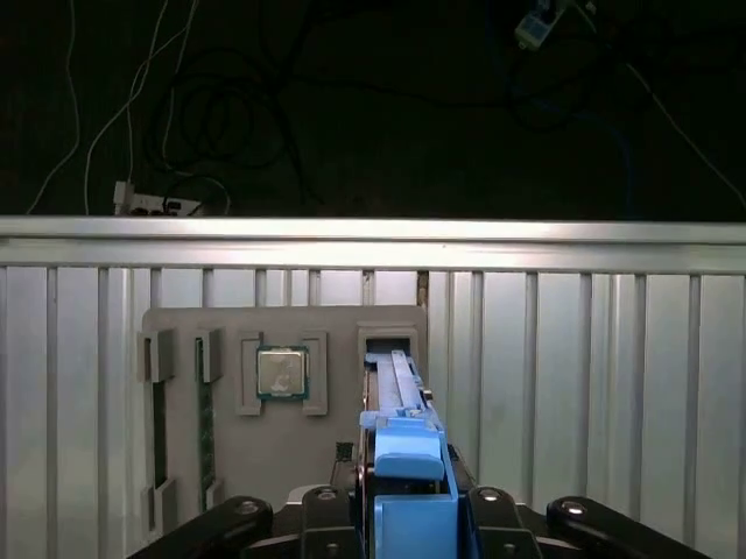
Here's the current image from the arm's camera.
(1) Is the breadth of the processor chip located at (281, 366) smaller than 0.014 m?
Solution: No
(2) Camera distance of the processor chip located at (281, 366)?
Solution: Somewhere near 12.7 in.
